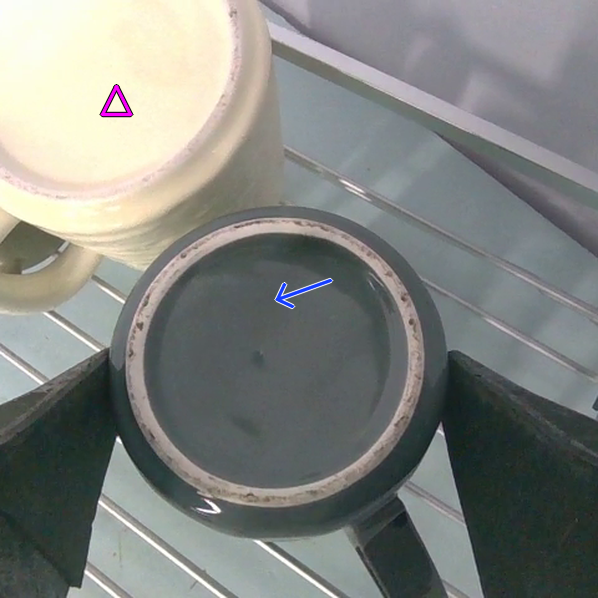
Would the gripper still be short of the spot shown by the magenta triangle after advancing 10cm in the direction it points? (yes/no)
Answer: No
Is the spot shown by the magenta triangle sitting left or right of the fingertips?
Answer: left
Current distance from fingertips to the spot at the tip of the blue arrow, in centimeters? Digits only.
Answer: 2.6
